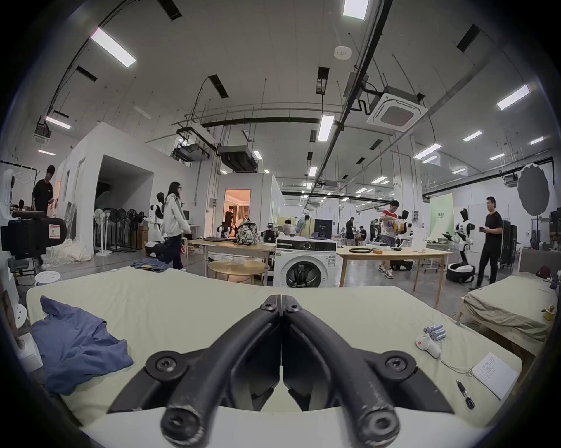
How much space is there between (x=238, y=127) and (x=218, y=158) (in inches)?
70.20

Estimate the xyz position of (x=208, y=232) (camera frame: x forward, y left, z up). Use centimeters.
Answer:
(620.9, 287.7, -34.4)

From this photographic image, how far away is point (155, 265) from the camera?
1002mm

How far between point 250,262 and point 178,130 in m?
4.719

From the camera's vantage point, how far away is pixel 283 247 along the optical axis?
1.564m

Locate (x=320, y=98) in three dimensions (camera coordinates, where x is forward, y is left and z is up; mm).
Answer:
(4481, -1351, 4260)

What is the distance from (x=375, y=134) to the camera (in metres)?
5.935

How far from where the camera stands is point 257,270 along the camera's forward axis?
1898 millimetres

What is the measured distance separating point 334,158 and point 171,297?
971.3cm

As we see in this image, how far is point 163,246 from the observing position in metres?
3.172

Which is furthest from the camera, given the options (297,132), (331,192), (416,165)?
(331,192)

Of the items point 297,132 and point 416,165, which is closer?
point 416,165

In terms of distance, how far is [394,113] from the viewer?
2.263m

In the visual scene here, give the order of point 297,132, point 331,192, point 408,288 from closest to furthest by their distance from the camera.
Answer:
point 408,288
point 297,132
point 331,192

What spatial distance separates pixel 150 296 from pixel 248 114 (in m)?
6.812

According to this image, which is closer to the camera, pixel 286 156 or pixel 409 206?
pixel 409 206

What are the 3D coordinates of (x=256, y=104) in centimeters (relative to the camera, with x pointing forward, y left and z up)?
(497.6, 88.5, 434.8)

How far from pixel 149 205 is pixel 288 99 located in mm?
5718

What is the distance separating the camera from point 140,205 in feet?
13.184

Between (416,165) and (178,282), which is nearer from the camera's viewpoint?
(178,282)

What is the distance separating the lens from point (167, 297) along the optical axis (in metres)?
0.660

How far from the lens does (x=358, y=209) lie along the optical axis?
813.8 centimetres

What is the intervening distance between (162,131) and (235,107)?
396.2 centimetres
